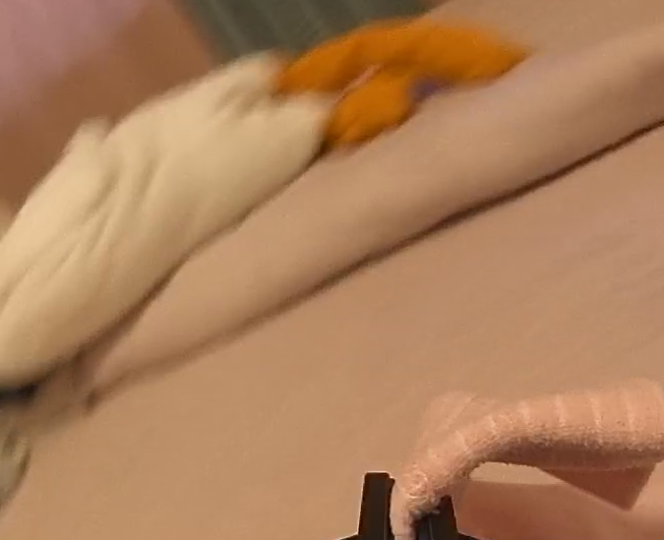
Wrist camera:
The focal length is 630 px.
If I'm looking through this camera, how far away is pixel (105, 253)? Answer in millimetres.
640 millimetres
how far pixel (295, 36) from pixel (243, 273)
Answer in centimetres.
80.5 centimetres
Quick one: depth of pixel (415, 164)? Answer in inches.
21.9 inches
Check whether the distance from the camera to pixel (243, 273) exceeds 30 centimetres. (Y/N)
Y
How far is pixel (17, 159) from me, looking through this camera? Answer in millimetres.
1480 millimetres
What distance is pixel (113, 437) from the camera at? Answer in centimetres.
61.8 centimetres
